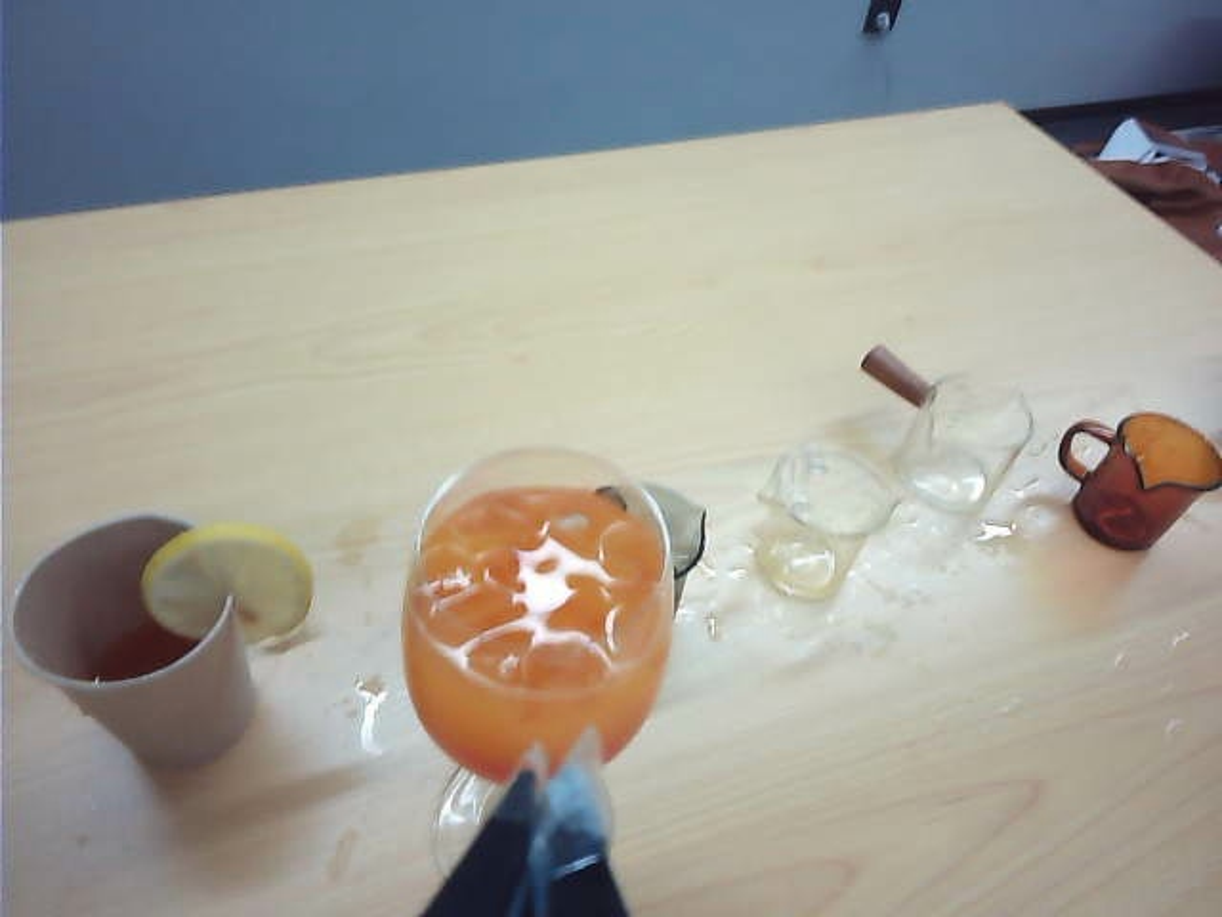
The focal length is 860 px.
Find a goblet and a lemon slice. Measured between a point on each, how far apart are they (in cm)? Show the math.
Goblet: at (539, 612), depth ~ 22.8 cm
Lemon slice: at (228, 579), depth ~ 32.0 cm
Gap across the image ~ 12.3 cm
Depth gap = 32.0 - 22.8 = 9.2 cm
Distance = sqrt(gap across the image**2 + depth gap**2) = sqrt(12.3**2 + 9.2**2) = 15.4 cm
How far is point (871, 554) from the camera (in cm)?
48.3
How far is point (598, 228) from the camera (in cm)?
66.6
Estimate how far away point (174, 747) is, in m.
0.35
